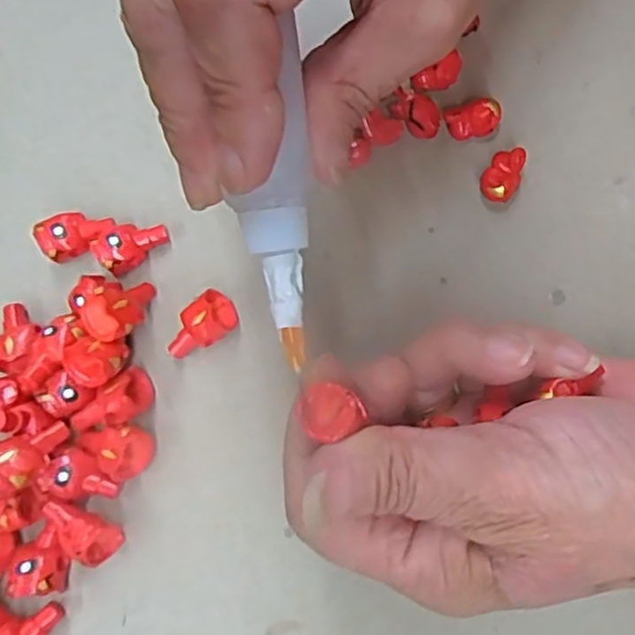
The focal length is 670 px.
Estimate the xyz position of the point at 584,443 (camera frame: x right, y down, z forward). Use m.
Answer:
(0.065, 0.030, 0.156)

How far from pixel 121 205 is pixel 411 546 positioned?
173 mm

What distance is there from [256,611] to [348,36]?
0.607ft

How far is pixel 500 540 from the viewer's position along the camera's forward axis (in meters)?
0.157

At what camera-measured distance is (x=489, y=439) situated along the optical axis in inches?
6.49

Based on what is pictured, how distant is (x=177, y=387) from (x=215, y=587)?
68 millimetres

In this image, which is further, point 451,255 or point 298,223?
point 451,255

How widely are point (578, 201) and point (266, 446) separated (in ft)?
0.468

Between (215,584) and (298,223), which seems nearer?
(298,223)

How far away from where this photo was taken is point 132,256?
0.264 metres

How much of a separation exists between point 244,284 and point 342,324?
0.041 metres

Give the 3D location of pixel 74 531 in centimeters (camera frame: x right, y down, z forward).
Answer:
(-7.3, 6.7, 24.8)

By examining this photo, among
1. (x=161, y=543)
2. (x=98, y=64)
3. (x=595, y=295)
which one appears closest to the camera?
(x=595, y=295)

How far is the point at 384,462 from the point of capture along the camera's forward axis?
16.9 cm

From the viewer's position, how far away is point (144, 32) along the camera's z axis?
0.149 metres

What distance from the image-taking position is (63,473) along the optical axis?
254mm

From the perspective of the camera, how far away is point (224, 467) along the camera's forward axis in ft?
0.827

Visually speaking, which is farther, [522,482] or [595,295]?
[595,295]

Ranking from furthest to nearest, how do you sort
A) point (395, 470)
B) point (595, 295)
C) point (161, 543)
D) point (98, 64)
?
point (98, 64)
point (161, 543)
point (595, 295)
point (395, 470)

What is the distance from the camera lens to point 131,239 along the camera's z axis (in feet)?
0.871

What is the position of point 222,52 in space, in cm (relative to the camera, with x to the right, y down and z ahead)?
(-1.8, -5.4, 13.8)

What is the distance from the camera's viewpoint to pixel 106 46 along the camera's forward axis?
0.286 m
